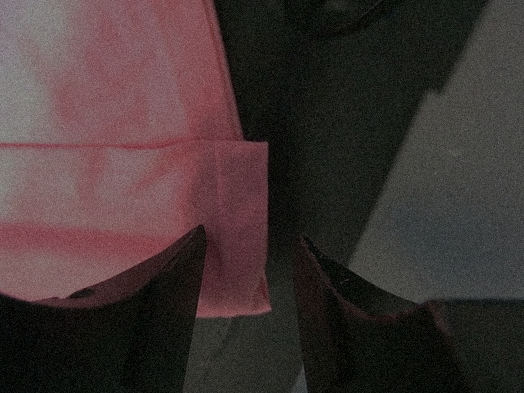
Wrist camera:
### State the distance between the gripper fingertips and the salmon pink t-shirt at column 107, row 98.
8.6 centimeters in a straight line.

